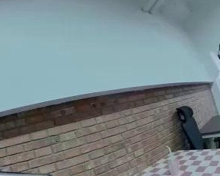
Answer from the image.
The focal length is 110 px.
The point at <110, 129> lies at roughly 86.2 cm from the camera.
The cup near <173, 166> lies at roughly 65.5 cm from the camera.
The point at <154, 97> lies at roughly 129.3 cm from the camera.
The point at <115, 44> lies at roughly 109.4 cm from the camera.
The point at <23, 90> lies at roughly 54.5 cm from the camera.
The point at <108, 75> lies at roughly 88.6 cm from the camera.
